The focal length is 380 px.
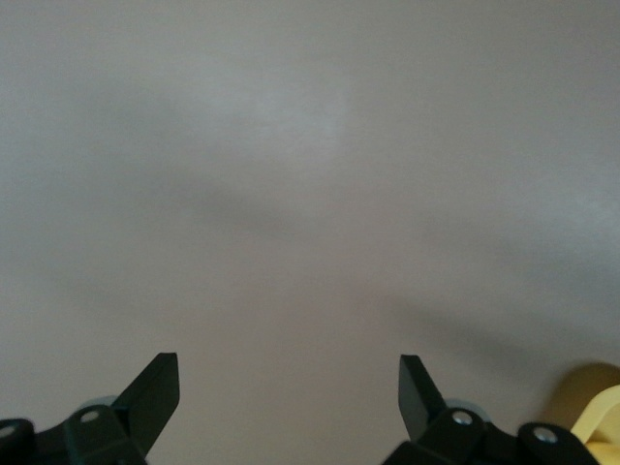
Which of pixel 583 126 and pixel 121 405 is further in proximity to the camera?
pixel 583 126

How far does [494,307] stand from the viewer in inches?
13.59

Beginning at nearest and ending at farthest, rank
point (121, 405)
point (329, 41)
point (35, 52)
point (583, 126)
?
point (121, 405) → point (583, 126) → point (329, 41) → point (35, 52)

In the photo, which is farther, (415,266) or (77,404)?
(77,404)

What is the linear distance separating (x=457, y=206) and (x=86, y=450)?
32.1 centimetres

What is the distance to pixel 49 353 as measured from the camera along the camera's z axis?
19.31 inches

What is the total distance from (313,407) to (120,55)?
1.416 ft

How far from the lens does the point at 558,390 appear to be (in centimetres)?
33.9

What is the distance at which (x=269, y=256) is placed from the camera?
0.391 meters

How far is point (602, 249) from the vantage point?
1.031 ft

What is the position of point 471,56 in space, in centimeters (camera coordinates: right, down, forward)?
(13.5, -15.4, 31.9)

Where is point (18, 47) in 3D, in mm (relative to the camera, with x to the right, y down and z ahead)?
(-340, -218, 432)

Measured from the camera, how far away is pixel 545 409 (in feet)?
1.131

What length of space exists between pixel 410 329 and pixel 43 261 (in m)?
0.452

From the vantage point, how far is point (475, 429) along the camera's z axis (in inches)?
3.95

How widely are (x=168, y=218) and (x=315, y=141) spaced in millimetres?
185

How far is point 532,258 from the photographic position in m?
0.329

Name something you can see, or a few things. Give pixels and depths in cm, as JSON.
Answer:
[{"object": "tray", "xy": [593, 412], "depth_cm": 32.0}]
